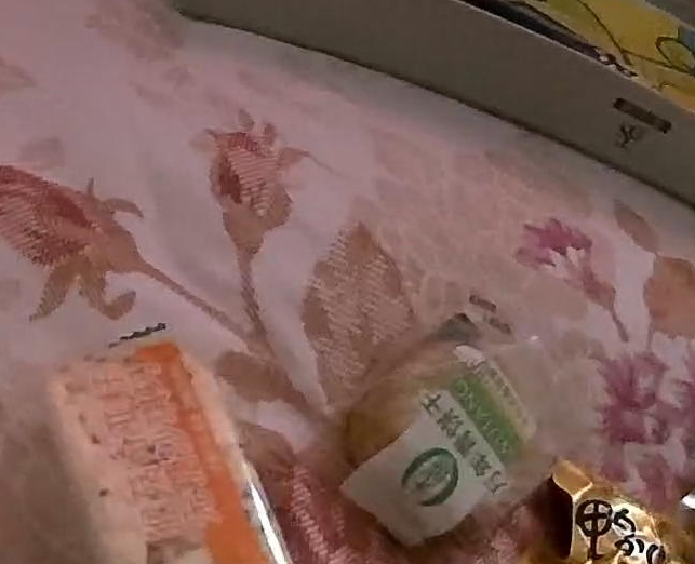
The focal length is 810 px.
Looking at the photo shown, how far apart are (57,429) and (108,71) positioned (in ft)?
0.407

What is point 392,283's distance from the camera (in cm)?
22.5

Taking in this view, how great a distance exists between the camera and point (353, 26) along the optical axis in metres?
0.270

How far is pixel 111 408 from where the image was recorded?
0.148 m

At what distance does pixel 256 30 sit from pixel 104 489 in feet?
0.611

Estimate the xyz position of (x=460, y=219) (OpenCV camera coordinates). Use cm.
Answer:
(3.5, -2.0, 24.6)

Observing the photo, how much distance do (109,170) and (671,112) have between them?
0.645 ft

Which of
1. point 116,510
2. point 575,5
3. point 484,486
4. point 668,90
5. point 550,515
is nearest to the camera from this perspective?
point 116,510

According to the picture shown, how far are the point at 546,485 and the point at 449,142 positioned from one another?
115mm

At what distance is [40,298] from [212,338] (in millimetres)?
44

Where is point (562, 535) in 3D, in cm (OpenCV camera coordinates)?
(6.2, 6.8, 21.2)

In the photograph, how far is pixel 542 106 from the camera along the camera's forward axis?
282 millimetres

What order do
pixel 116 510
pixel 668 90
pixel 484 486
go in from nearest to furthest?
pixel 116 510, pixel 484 486, pixel 668 90

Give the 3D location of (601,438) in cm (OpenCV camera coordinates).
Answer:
(8.1, 4.6, 24.2)

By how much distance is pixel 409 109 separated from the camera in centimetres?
26.9

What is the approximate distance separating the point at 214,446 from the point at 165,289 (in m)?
0.063

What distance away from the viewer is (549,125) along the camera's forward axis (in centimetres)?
28.6

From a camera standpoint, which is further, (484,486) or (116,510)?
(484,486)

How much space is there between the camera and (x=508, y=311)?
0.237 m

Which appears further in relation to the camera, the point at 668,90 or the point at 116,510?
the point at 668,90

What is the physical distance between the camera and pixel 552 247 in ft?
0.838

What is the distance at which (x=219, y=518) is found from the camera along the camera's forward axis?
137mm

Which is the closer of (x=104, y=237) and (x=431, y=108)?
(x=104, y=237)
